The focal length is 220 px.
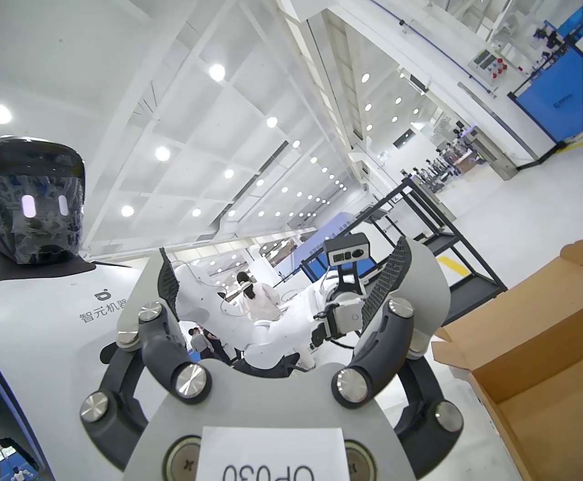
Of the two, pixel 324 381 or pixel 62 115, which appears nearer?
pixel 324 381

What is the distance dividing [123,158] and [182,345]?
3786 millimetres

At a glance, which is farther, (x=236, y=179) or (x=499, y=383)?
(x=236, y=179)

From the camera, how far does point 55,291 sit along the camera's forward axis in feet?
0.957

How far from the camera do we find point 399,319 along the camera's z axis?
73 mm

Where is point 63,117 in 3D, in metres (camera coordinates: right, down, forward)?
(-2.374, -1.324, 2.276)

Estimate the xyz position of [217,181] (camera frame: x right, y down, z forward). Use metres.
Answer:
(-1.275, -1.100, 4.428)

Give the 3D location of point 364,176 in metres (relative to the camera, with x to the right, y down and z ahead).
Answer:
(2.221, -1.631, 5.825)

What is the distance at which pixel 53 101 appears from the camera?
2.118 m

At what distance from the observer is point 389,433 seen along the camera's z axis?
5.2 centimetres

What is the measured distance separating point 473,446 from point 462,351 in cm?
15.3

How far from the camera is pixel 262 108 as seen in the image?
12.619 feet

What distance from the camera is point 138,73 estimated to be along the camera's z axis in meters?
2.283

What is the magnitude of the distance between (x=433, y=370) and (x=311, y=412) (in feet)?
1.874

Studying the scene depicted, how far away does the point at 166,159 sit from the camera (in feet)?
11.262

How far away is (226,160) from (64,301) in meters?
4.223

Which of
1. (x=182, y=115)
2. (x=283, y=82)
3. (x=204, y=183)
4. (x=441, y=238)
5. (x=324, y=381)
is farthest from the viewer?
(x=204, y=183)

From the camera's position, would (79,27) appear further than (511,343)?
Yes

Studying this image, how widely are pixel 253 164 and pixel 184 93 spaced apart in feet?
6.471

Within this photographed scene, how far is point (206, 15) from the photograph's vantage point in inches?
93.41

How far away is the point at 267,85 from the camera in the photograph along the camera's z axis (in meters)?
3.569

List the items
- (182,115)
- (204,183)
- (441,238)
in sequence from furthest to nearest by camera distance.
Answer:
(204,183), (182,115), (441,238)
